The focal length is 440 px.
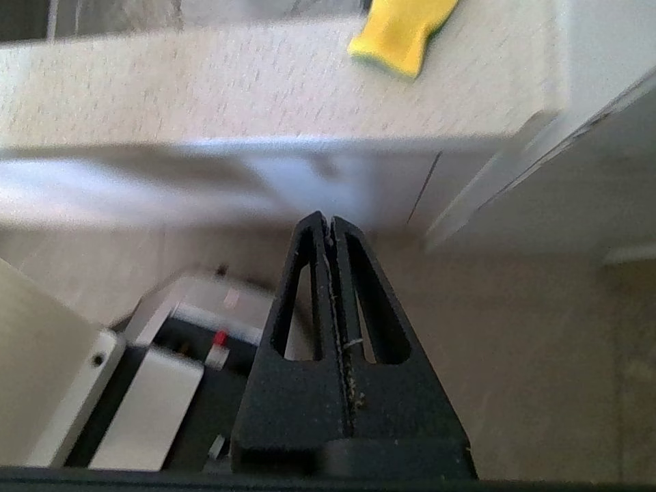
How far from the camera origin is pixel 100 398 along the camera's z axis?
1.179 feet

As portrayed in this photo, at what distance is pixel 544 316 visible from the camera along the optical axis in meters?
1.063

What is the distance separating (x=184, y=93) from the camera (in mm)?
369

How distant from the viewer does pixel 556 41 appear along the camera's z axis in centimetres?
30.3

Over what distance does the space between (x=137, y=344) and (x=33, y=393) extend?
8.9cm

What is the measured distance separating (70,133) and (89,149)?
0.070 feet

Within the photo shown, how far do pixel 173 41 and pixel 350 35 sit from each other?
0.504 feet

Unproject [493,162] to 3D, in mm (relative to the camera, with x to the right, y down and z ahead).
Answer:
(141, -73, 397)

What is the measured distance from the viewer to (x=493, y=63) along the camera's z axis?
1.121 feet

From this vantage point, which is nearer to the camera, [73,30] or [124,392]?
[124,392]

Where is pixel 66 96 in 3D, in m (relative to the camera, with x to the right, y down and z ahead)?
(-0.242, -0.139, 0.383)

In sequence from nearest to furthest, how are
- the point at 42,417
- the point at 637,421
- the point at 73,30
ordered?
the point at 42,417 < the point at 73,30 < the point at 637,421

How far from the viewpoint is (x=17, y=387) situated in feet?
0.979

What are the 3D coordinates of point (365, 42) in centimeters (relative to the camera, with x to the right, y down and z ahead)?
(2.8, -15.6, 34.0)

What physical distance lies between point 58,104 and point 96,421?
286 mm

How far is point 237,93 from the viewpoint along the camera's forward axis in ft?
1.194

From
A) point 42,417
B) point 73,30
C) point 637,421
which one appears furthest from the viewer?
point 637,421

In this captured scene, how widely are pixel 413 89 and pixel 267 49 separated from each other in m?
0.125

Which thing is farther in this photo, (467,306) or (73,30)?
(467,306)

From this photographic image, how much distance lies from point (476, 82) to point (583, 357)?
92.1 centimetres

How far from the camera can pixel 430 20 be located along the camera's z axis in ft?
1.135

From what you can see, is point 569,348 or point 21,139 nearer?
point 21,139

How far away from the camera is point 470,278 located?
109.1cm
